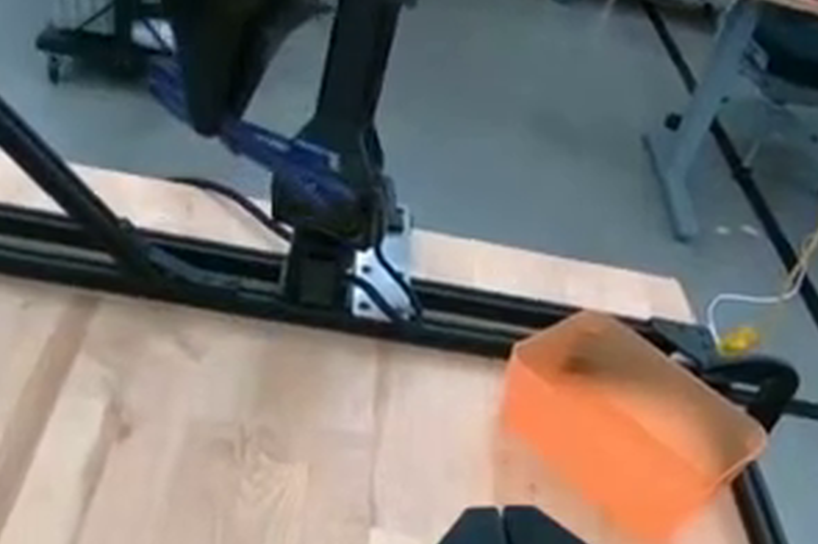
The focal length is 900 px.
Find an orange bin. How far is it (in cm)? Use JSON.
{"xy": [592, 373], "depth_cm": 77.8}
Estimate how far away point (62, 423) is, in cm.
63.5
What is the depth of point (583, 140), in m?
3.12
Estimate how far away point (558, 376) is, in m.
0.77
